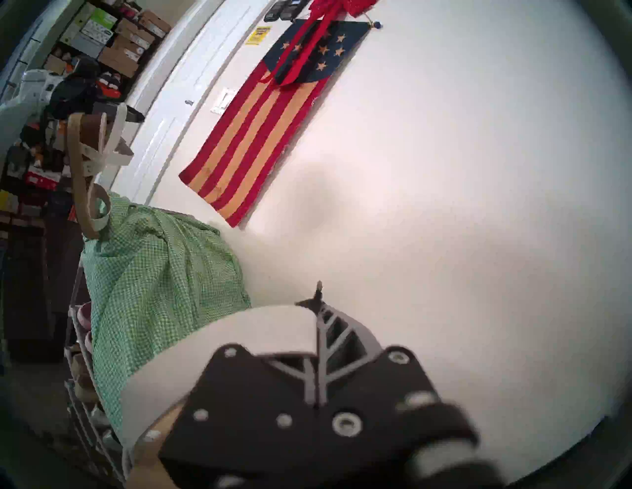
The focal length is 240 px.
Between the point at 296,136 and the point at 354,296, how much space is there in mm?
452

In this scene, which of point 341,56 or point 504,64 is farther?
point 341,56

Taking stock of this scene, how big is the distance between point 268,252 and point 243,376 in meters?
0.566

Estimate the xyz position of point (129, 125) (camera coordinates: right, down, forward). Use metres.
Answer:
(-1.160, -0.721, 1.330)

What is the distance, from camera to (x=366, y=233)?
512 millimetres

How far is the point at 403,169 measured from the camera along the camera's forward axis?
0.499 m

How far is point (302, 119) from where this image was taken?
0.639 meters

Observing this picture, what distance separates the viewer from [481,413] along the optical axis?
35.0 cm

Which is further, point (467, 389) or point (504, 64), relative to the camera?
point (504, 64)

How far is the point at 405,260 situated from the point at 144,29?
2.219 m

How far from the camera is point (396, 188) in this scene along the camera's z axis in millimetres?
499

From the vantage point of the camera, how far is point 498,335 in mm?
367

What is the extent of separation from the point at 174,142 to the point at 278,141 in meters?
0.530

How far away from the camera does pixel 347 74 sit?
61.1 cm

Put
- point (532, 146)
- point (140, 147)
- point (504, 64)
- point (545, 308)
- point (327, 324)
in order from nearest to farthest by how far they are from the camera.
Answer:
point (327, 324)
point (545, 308)
point (532, 146)
point (504, 64)
point (140, 147)

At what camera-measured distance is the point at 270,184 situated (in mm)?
664

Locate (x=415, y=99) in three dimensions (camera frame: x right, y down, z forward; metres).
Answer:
(0.234, -0.320, 0.509)

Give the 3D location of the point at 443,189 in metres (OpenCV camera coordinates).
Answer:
(0.257, -0.099, 0.454)

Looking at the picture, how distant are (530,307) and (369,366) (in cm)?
45.8

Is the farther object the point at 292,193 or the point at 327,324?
the point at 292,193

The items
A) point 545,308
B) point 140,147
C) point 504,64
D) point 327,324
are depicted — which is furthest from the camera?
point 140,147

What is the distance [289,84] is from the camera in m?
0.691
